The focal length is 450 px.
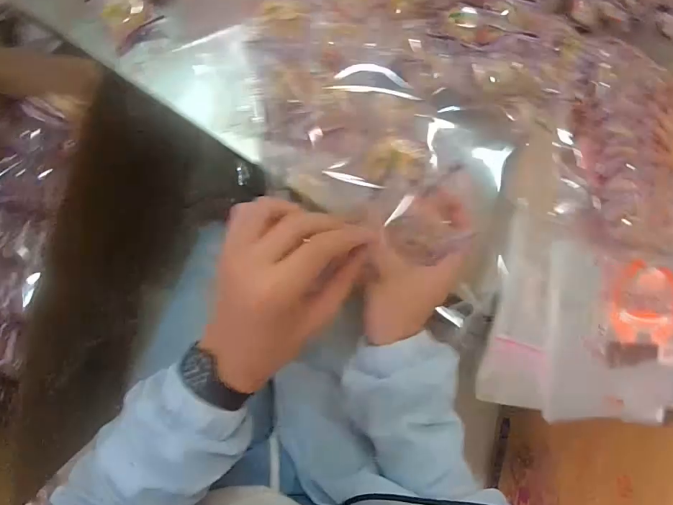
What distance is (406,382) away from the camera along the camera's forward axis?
1.072 ft

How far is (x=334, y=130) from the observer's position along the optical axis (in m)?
0.488

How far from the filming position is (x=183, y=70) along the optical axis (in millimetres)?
465

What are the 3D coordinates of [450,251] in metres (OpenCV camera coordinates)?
(0.094, 0.000, 0.358)

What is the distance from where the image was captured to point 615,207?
20.63 inches

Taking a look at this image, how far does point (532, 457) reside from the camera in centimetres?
96.9

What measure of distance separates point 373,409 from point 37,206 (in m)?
0.555

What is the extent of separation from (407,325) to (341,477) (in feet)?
0.544

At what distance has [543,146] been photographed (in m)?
0.565

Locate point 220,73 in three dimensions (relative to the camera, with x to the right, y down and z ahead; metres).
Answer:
(-0.137, -0.205, 0.470)

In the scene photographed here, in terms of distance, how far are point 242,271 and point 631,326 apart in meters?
0.575

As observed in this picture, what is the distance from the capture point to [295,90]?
0.471 m

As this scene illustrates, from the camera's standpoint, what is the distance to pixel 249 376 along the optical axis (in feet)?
0.957

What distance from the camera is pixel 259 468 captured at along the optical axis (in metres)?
0.472

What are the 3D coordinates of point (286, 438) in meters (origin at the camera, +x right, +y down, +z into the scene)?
(-0.061, 0.216, 0.485)
